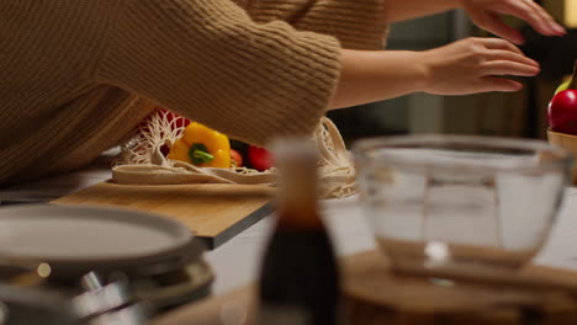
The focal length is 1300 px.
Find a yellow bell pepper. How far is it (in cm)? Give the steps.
Position in the image: (202, 147)
Edge pixels: (174, 143), (229, 152)
Span in pixels = sqrt((229 - 174)^2 + (152 - 143)^2) = 56 px
Actual span: about 8.3 cm
Depth = focal length * actual span / span in pixels = 1300 * 8.3 / 56 = 192.7 cm
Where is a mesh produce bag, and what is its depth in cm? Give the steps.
Position in the image: (176, 171)
Edge pixels: (120, 154), (351, 166)
Span in pixels = sqrt((351 - 120)^2 + (166 - 154)^2) = 231 px
Actual span: about 31.5 cm
Depth = focal length * actual span / span in pixels = 1300 * 31.5 / 231 = 177.3 cm
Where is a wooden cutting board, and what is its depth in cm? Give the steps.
Position in the image: (186, 206)
Edge pixels: (53, 201), (270, 211)
Span in pixels = sqrt((270 - 53)^2 + (211 - 201)^2) = 217 px
Actual span: about 26.6 cm
Depth = focal length * actual span / span in pixels = 1300 * 26.6 / 217 = 159.4 cm
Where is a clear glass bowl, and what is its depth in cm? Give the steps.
Position in the image: (459, 197)
Edge pixels: (363, 195), (560, 202)
Span in pixels = sqrt((560 - 363)^2 + (202 - 195)^2) = 197 px
Actual span: about 17.5 cm
Depth = focal length * actual span / span in pixels = 1300 * 17.5 / 197 = 115.5 cm
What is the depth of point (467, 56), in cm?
170.0
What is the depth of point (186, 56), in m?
1.584
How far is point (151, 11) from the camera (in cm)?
158.4
